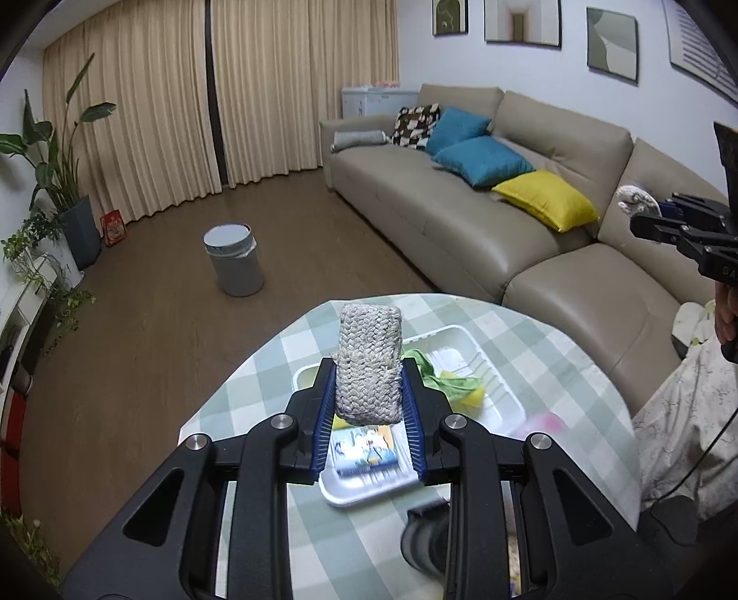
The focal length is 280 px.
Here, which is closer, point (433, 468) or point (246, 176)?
point (433, 468)

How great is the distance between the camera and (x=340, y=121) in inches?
68.74

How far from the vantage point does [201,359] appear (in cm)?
94.0

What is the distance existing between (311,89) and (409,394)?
109.27 inches

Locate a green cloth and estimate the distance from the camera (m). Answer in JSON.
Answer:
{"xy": [455, 386], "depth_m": 0.316}

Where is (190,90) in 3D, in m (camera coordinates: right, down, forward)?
(-1.477, -1.712, 1.574)

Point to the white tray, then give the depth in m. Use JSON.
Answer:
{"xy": [466, 335], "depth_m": 0.417}

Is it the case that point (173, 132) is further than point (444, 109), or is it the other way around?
point (173, 132)

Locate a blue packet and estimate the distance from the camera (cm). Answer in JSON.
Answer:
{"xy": [364, 450], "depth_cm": 28.9}

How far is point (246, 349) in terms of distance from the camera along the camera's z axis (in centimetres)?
98.5

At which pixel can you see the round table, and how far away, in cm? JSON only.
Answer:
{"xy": [276, 392], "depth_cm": 37.6}

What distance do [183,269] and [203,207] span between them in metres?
0.95

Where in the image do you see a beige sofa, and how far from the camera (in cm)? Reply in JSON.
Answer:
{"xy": [461, 216], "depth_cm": 96.0}

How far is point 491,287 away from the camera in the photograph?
83.5cm

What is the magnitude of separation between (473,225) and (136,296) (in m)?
1.71

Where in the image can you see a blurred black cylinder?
[424,540]

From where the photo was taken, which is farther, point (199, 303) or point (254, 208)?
point (254, 208)

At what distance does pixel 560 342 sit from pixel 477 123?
1.38 meters

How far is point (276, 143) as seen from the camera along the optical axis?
226.9 centimetres

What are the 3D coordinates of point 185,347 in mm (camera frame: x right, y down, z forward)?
(-742, 217, 979)

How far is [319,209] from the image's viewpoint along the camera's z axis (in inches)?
72.80

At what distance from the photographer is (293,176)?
2.43 metres

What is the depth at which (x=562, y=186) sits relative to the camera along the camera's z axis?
88.6 centimetres
